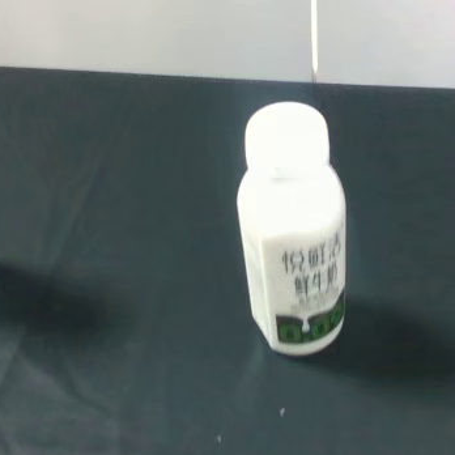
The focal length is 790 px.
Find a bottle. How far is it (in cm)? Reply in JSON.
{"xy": [293, 208], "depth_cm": 40.1}
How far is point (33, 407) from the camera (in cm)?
47.4
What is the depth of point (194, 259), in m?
0.549
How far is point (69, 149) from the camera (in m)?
0.633
